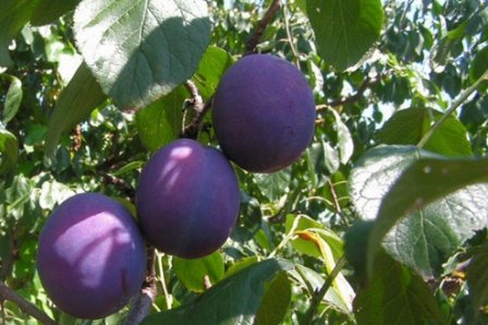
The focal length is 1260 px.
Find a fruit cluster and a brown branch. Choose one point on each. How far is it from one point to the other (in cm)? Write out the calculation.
Fruit cluster: at (177, 192), depth: about 50.7 cm
Brown branch: at (28, 308), depth: about 49.0 cm
Gap across the image: about 7.3 cm
Depth gap = 50.7 - 49.0 = 1.7 cm
Distance = sqrt(gap across the image^2 + depth gap^2) = sqrt(7.3^2 + 1.7^2) = 7.5 cm
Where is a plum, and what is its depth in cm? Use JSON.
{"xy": [90, 256], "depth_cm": 51.0}
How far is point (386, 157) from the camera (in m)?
0.478
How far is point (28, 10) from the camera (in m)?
0.558
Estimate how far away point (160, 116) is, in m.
0.564
